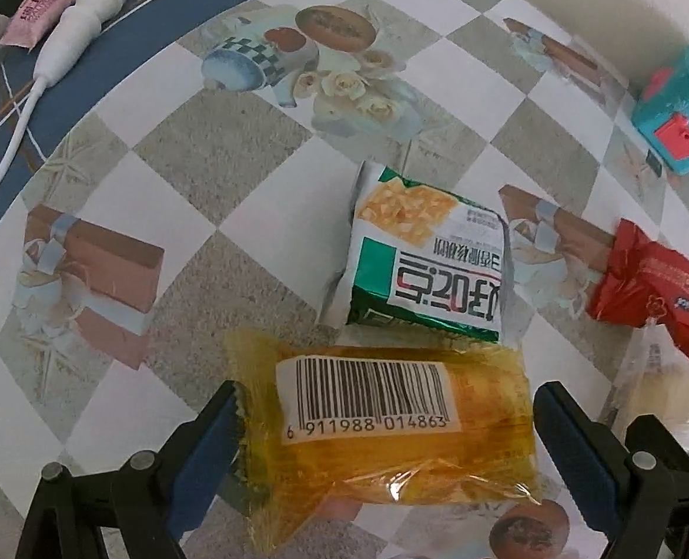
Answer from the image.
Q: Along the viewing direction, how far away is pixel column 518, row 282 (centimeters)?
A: About 15.4 cm.
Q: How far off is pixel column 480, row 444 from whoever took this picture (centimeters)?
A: About 9.4 cm.
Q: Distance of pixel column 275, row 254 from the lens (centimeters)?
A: About 14.3 cm.
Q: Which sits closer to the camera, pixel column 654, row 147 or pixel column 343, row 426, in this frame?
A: Pixel column 343, row 426.
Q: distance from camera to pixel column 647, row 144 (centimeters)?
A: About 20.3 cm.
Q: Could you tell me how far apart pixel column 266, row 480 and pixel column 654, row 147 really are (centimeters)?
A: About 34.4 cm.
